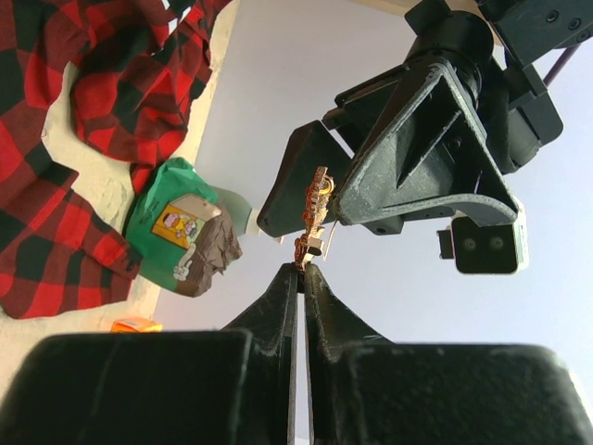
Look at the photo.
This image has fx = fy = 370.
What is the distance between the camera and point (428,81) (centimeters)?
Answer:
Close to 15.4 cm.
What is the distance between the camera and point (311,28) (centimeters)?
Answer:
Close to 71.1 cm.
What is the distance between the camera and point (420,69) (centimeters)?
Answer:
Close to 16.1 cm.
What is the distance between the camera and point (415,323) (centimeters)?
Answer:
Close to 72.1 cm.
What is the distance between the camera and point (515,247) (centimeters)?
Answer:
Close to 22.9 cm.
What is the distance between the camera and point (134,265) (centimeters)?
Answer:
Close to 47.4 cm.
